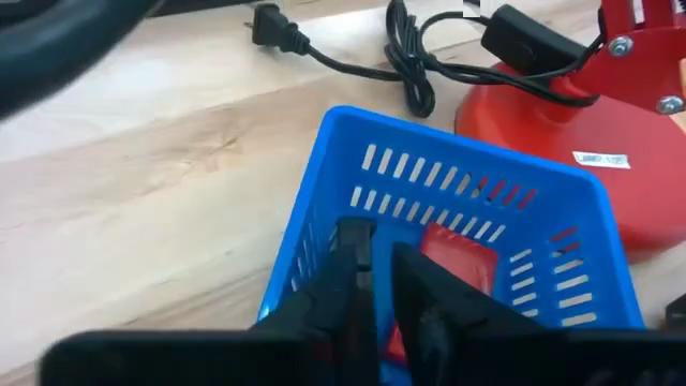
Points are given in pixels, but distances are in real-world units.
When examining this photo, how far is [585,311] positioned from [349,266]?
0.09 meters

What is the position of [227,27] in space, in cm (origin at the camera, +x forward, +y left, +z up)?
(24.0, 8.2, 11.8)

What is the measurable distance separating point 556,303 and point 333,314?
11.3cm

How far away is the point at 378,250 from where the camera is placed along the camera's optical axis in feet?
0.55

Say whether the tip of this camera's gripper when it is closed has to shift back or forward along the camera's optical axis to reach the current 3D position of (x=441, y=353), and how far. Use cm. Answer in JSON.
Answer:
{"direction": "back", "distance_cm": 4.3}

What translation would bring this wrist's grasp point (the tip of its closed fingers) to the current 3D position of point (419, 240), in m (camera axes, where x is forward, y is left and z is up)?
(0.062, -0.027, -0.003)

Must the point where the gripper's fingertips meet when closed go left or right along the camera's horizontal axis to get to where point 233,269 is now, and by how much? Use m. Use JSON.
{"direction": "left", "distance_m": 0.059}

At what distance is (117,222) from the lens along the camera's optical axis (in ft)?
0.51

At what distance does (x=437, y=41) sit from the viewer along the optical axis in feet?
0.90

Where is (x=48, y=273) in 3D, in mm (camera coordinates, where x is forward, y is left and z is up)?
(139, 121, -32)

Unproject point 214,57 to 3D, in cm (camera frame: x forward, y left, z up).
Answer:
(22.2, 8.4, 8.9)

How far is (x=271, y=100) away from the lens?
21.0 cm

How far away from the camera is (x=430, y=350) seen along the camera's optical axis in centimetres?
7.2

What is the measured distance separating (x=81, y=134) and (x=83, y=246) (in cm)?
6.5

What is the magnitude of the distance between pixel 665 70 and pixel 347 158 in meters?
0.15

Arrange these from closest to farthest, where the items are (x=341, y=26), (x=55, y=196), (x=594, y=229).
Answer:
(x=594, y=229)
(x=55, y=196)
(x=341, y=26)

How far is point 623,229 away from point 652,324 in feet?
0.17

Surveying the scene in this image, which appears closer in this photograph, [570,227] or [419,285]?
[419,285]

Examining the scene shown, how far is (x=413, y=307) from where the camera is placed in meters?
0.08

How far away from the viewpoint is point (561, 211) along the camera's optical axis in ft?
0.48

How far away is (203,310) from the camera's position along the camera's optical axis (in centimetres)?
14.1

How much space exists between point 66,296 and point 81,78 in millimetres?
128

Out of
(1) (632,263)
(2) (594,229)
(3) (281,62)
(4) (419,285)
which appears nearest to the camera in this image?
(4) (419,285)

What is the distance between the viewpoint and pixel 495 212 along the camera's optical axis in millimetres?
158

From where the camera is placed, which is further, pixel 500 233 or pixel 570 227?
pixel 500 233

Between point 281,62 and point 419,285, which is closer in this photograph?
point 419,285

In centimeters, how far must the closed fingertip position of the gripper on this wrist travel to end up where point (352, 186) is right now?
5.6
